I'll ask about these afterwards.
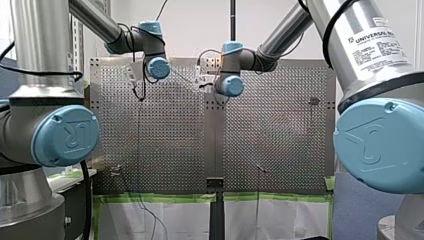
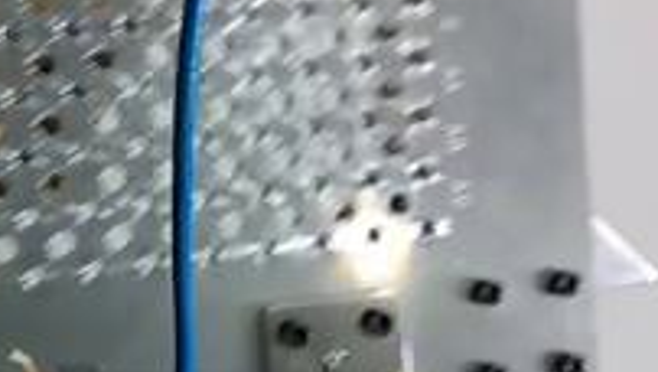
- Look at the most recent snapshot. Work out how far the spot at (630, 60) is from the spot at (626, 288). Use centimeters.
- 9.0 centimeters
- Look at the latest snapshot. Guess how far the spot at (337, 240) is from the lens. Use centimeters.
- 35.1 centimeters
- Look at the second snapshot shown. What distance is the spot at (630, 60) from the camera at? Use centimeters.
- 41.4 centimeters
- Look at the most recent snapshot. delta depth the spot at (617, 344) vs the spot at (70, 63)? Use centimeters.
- 8.4 centimeters
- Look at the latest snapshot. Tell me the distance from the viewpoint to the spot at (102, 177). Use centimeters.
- 32.9 centimeters
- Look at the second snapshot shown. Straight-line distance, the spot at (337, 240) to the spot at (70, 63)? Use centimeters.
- 11.1 centimeters
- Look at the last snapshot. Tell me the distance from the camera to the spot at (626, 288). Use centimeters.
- 40.9 centimeters
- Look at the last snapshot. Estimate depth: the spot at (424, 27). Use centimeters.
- 36.1 centimeters
